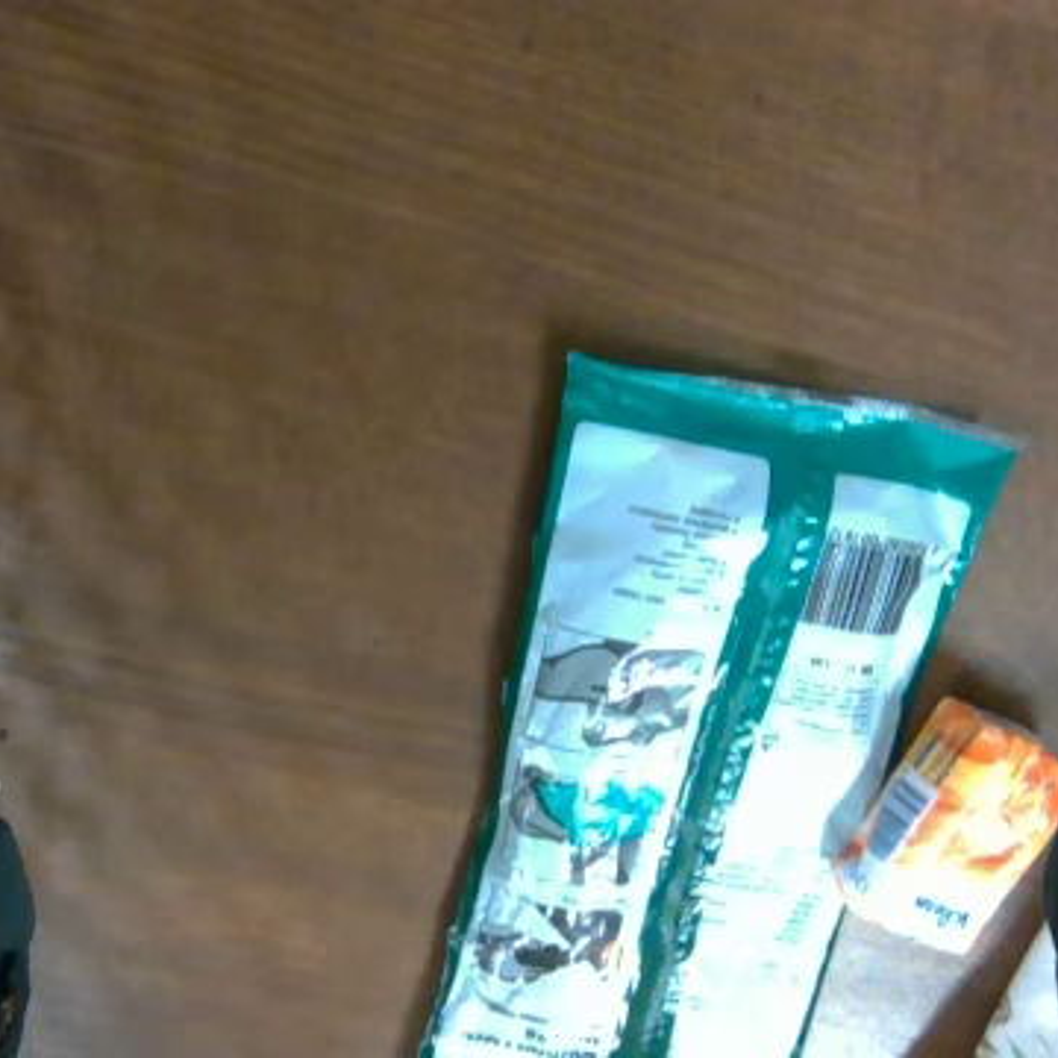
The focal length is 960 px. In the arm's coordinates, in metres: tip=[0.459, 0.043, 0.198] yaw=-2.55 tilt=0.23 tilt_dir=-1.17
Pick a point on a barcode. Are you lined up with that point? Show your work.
Barcode: at (871, 571)
Where the gripper would land: (487, 493)
Gap right in the image: about 0.116 m
Gap up in the image: about -0.021 m
Image right, in the arm's axes = (cos(yaw), sin(yaw)) = (cos(-2.55), sin(-2.55)) = (-0.830, -0.558)
Image up, in the arm's axes = (-sin(yaw), cos(yaw)) = (0.558, -0.830)
Move = gap right * image right + gap up * image up = 0.116 * (-0.830, -0.558) + (-0.021) * (0.558, -0.830) = (-0.108, -0.047) m
Target = tip + move = (0.459, 0.043) + (-0.108, -0.047) = (0.351, -0.004) m
Length of the move = sqrt((-0.108)^2 + (-0.047)^2) = 0.118 m
Lined up (within 0.02 m)? 0.118 >= 0.02, so no
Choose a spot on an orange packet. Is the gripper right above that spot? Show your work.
Orange packet: at (974, 794)
Where the gripper would land: (487, 493)
Gap right in the image: about 0.150 m
Gap up in the image: about -0.090 m
Image right, in the arm's axes = (cos(yaw), sin(yaw)) = (cos(-2.55), sin(-2.55)) = (-0.830, -0.558)
Image up, in the arm's axes = (-sin(yaw), cos(yaw)) = (0.558, -0.830)
Move = gap right * image right + gap up * image up = 0.150 * (-0.830, -0.558) + (-0.090) * (0.558, -0.830) = (-0.175, -0.009) m
Target = tip + move = (0.459, 0.043) + (-0.175, -0.009) = (0.284, 0.034) m
Length of the move = sqrt((-0.175)^2 + (-0.009)^2) = 0.175 m
Lined up (within 0.02 m)? 0.175 >= 0.02, so no
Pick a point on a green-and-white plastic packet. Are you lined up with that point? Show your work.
Green-and-white plastic packet: at (765, 512)
Where the gripper would land: (487, 493)
Gap right in the image: about 0.082 m
Gap up in the image: about -0.002 m
Image right, in the arm's axes = (cos(yaw), sin(yaw)) = (cos(-2.55), sin(-2.55)) = (-0.830, -0.558)
Image up, in the arm's axes = (-sin(yaw), cos(yaw)) = (0.558, -0.830)
Move = gap right * image right + gap up * image up = 0.082 * (-0.830, -0.558) + (-0.002) * (0.558, -0.830) = (-0.069, -0.044) m
Target = tip + move = (0.459, 0.043) + (-0.069, -0.044) = (0.390, -0.001) m
Length of the move = sqrt((-0.069)^2 + (-0.044)^2) = 0.082 m
Lined up (within 0.02 m)? 0.082 >= 0.02, so no
